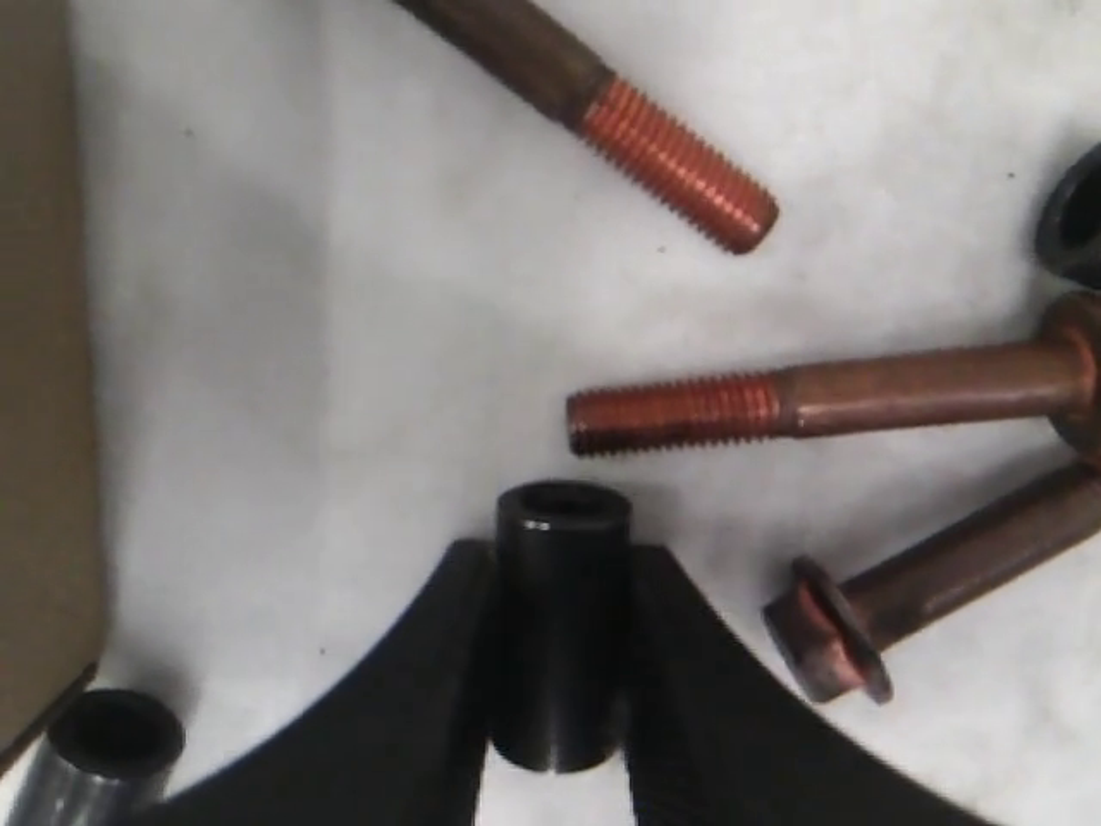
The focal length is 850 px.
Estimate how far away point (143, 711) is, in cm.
12.3
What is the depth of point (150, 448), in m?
0.118
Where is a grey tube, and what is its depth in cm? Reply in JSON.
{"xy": [107, 758], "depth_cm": 11.5}
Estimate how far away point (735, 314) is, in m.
0.117
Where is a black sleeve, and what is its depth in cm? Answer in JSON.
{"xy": [563, 663], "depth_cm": 10.4}
